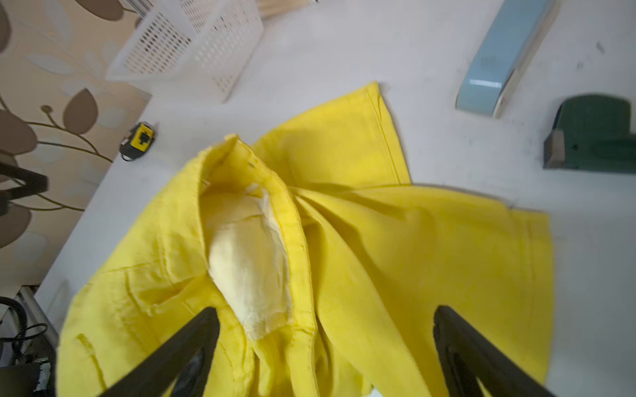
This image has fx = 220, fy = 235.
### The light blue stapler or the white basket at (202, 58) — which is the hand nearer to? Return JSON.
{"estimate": "light blue stapler"}

